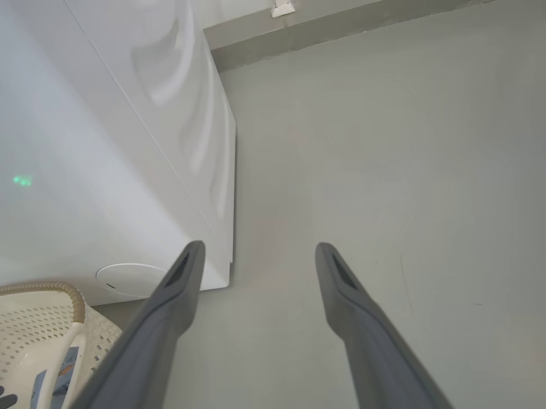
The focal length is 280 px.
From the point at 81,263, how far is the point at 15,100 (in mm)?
212

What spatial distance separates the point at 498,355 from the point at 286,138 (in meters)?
0.460

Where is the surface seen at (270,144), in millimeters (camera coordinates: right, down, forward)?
(-6, -125, 581)

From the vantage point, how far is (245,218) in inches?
18.43

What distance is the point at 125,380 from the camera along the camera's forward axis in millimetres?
52

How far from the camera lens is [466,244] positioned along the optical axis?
35.8cm

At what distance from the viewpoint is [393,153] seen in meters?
0.487

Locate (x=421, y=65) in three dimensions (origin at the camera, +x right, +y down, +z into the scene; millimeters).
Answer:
(332, -311, 637)

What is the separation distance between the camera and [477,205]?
38.8 centimetres

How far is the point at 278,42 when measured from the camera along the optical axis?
772 mm

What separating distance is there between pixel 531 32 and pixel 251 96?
25.39 inches

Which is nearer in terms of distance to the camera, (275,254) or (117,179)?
(117,179)

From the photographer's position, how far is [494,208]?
380 mm

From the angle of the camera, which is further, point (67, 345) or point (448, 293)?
point (448, 293)

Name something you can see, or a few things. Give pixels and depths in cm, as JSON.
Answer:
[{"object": "washing machine", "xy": [58, 141], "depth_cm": 17.7}]

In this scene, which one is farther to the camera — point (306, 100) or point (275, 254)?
point (306, 100)

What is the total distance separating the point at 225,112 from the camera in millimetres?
545

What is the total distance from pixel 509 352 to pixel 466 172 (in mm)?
248
